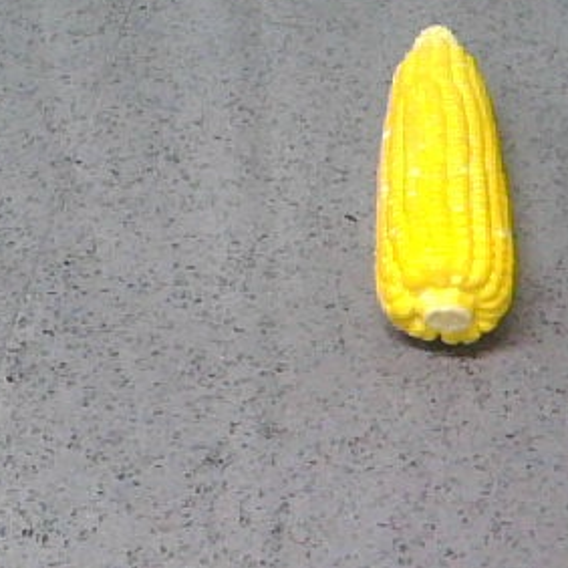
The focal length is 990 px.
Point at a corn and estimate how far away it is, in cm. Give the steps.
Position in the image: (448, 188)
Edge pixels: (377, 186), (508, 186)
Size in pixels = 508 − 377 = 131 px
Physical size ≈ 5.0 cm
Depth = focal length × physical size ÷ size in pixels = 990 × 5.0 ÷ 131 = 37.8 cm
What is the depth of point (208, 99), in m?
0.466
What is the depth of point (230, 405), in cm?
35.5
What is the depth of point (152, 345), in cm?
37.1
